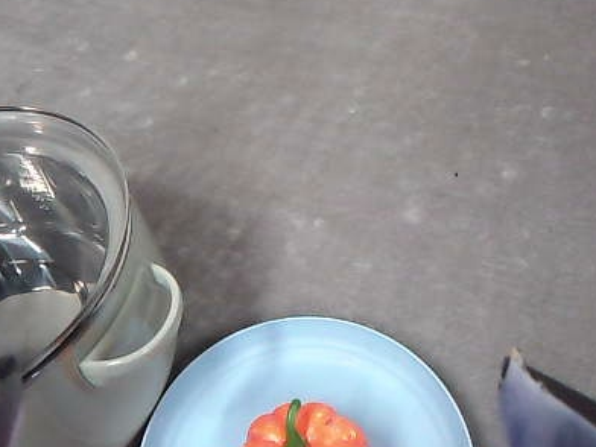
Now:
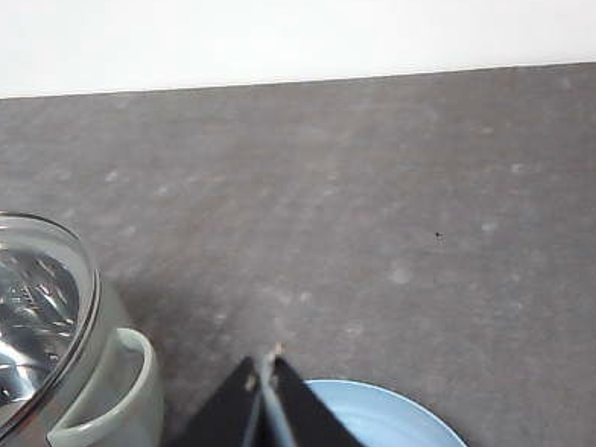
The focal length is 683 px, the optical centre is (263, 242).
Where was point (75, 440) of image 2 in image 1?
[105, 370]
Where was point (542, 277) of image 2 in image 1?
[550, 236]
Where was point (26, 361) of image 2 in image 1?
[48, 258]
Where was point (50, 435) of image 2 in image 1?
[83, 364]
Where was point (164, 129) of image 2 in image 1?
[188, 7]
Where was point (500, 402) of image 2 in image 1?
[491, 357]
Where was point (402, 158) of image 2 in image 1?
[432, 82]
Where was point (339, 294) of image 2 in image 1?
[352, 225]
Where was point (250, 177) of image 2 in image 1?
[274, 79]
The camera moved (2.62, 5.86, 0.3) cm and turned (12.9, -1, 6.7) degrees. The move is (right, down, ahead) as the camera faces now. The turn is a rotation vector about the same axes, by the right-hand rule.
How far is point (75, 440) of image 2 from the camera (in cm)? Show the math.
Same point in image 1: (105, 370)
Lens distortion: small
With the camera's turn undone = (105, 370) rotated by (-12.9, 1, -6.7) degrees = (133, 557)
Shift in y = 557 - 440 = 117 px
Pixels from centre = 557 - 242 = 315 px
Depth = (focal length * move down - pixels from centre * move ahead) / shift = (683 * 5.86 - 315 * 0.3) / 117 = (4002.38 - 94.5) / 117 = 3907.88 / 117 = 33.4 cm
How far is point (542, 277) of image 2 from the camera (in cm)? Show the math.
Same point in image 1: (550, 236)
Lens distortion: small
With the camera's turn undone = (550, 236) rotated by (-12.9, 1, -6.7) degrees = (576, 357)
Shift in y = 357 - 277 = 80 px
Pixels from centre = 357 - 242 = 115 px
Depth = (focal length * move down - pixels from centre * move ahead) / shift = (683 * 5.86 - 115 * 0.3) / 80 = (4002.38 - 34.5) / 80 = 3967.88 / 80 = 49.6 cm
